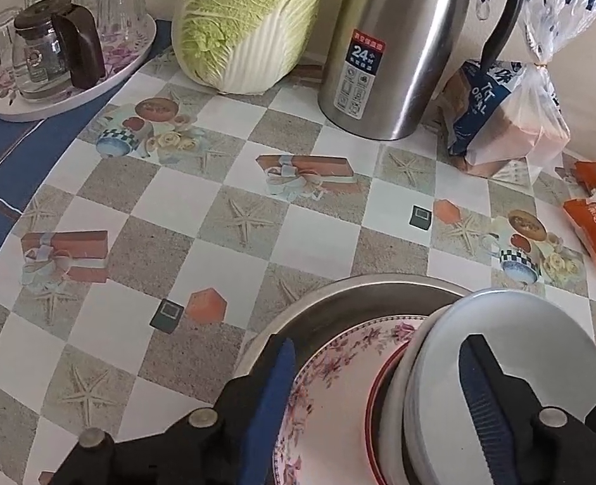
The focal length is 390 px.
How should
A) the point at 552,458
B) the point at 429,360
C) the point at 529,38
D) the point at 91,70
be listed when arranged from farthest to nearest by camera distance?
the point at 91,70 > the point at 529,38 > the point at 429,360 > the point at 552,458

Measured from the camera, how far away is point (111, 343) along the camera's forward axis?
256mm

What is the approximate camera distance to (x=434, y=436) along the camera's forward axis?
0.113 meters

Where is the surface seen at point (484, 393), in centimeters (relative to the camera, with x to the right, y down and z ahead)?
(4.7, 4.0, 8.7)

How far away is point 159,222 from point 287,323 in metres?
0.159

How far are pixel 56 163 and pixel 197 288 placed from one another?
208 mm

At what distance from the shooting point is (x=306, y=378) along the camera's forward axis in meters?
0.209

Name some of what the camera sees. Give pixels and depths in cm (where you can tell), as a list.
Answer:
- steel basin [306,310]: 22.9 cm
- steel flask [413,18]: 29.5 cm
- white bowl [555,369]: 14.4 cm
- checked table [185,202]: 33.0 cm
- red-rimmed bowl [375,418]
- floral plate [325,475]: 19.5 cm

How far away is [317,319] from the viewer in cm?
22.8

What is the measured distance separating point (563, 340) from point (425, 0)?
0.297 m

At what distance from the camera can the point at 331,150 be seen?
38.6 centimetres

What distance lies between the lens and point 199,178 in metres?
0.346

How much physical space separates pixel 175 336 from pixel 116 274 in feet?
0.235

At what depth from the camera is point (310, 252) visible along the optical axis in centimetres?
31.8

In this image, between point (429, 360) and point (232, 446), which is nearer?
point (232, 446)

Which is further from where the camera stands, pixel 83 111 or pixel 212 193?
pixel 83 111

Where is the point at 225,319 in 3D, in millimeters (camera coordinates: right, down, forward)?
(-54, 55, 279)

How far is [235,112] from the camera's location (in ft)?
1.308
